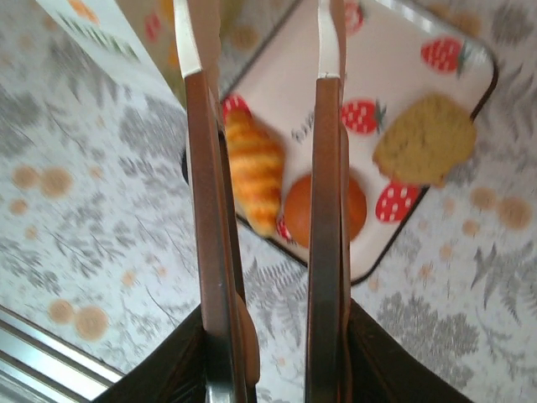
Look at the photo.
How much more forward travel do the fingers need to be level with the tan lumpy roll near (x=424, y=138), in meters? 0.296
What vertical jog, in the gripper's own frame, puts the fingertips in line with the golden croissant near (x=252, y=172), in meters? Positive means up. -0.056
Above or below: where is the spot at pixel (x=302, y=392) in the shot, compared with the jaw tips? below
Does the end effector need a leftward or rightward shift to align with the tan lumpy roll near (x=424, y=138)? right
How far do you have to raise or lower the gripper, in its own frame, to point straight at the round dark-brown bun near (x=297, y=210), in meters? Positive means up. -0.092
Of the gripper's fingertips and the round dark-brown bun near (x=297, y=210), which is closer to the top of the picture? the round dark-brown bun near (x=297, y=210)
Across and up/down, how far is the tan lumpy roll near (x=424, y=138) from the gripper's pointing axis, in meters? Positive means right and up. (+0.174, -0.029)
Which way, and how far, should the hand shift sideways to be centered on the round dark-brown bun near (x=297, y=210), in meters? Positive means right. +0.027
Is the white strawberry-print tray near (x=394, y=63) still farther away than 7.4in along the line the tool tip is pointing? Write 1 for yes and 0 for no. 1
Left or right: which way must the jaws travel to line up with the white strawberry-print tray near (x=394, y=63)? right
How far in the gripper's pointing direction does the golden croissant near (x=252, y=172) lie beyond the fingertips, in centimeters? 25.7
